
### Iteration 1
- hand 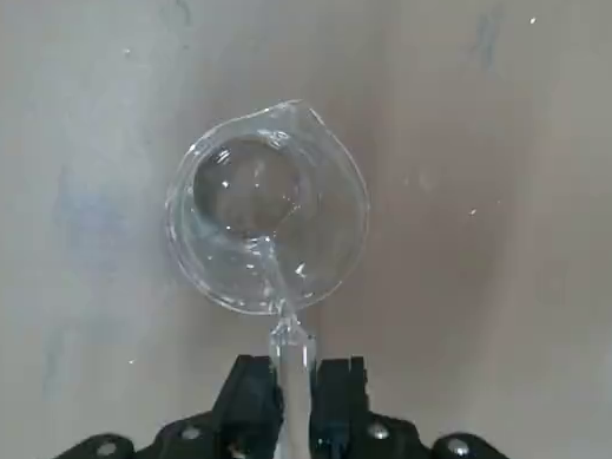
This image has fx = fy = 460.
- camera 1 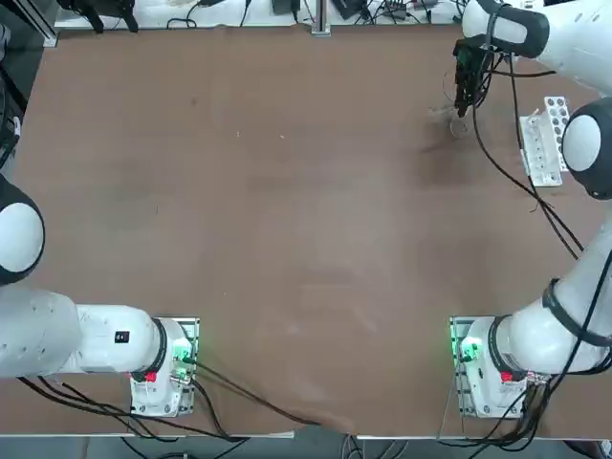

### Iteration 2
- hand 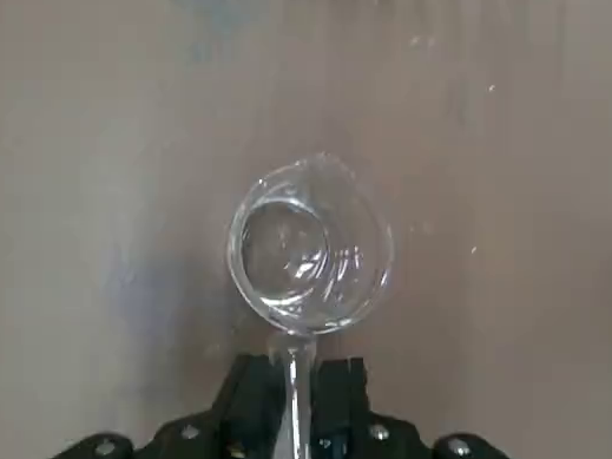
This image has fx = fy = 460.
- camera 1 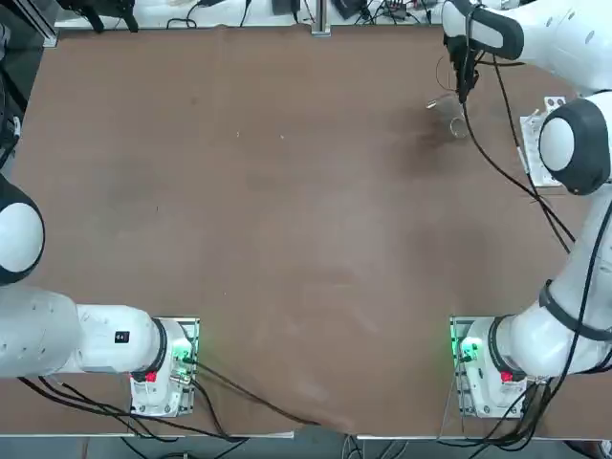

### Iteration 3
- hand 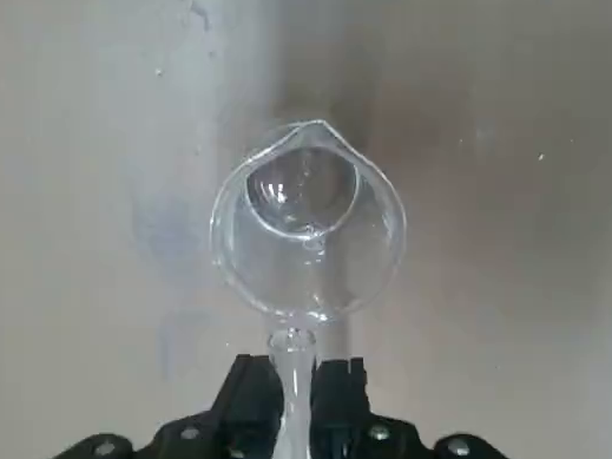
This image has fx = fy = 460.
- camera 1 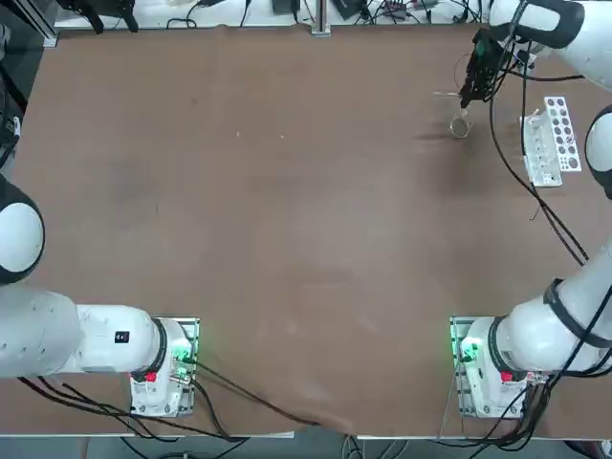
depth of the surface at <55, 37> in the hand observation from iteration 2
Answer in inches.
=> It's 11.1 inches away.
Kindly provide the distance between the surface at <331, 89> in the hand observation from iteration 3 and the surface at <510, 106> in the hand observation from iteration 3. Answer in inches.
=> About 4.2 inches apart.
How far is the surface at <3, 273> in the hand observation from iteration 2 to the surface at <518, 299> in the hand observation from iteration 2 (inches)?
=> approx 13.6 inches
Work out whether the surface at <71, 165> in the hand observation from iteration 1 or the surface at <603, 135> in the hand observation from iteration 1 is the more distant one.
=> My answer is the surface at <603, 135> in the hand observation from iteration 1.
